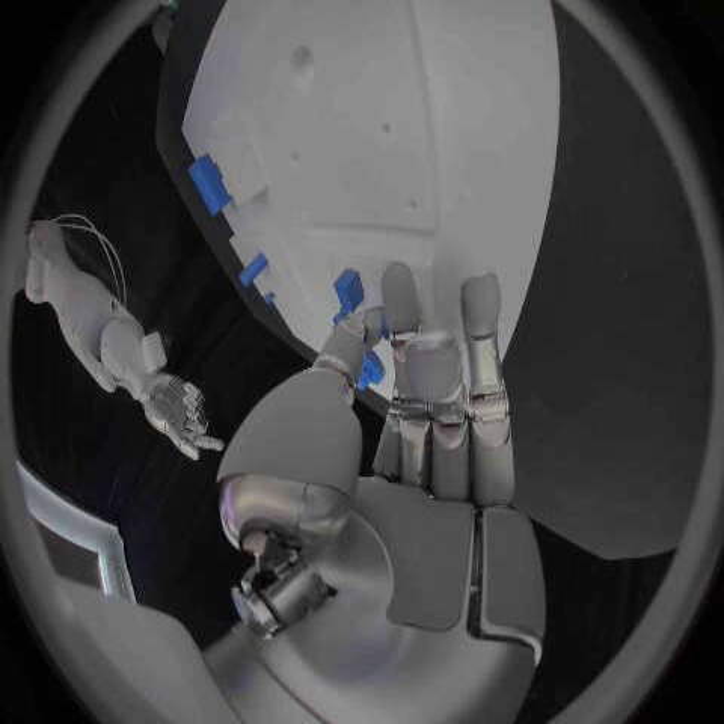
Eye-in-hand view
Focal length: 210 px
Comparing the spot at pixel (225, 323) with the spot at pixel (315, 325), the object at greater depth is the spot at pixel (225, 323).
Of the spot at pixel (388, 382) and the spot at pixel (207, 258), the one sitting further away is the spot at pixel (207, 258).
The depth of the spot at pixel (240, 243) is 24 cm.
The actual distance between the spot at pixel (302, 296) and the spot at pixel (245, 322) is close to 132 cm.
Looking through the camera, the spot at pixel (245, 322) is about 130 cm away.
